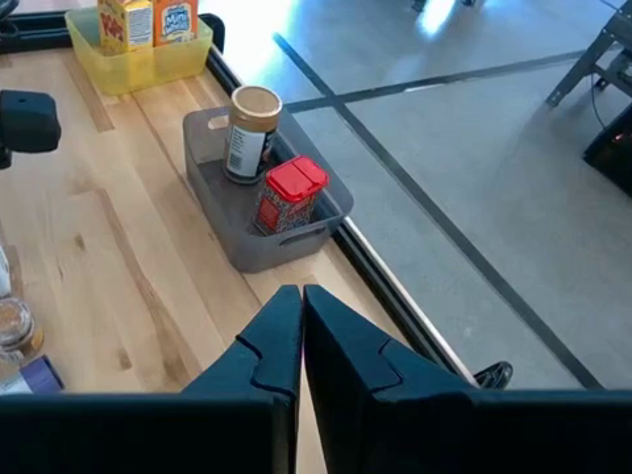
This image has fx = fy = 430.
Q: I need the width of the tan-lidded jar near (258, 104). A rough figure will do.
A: I'd put it at 0.05 m.
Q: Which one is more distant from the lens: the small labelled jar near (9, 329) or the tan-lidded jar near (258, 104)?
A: The tan-lidded jar, it's more distant.
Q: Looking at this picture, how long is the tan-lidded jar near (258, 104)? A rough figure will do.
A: Somewhere around 0.12 m.
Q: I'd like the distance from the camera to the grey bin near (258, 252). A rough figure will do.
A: That's 0.45 m.
